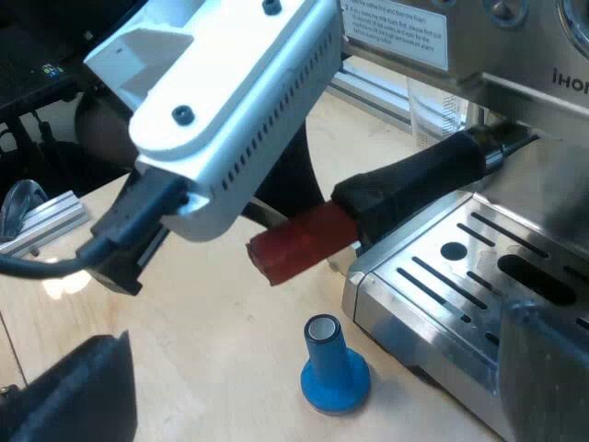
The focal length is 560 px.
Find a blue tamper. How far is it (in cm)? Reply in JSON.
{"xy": [333, 373], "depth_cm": 38.2}
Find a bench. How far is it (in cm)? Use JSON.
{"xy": [213, 341], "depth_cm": 46.5}
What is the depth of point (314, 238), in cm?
24.3
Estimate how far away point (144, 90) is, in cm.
19.8
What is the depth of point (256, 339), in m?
0.46
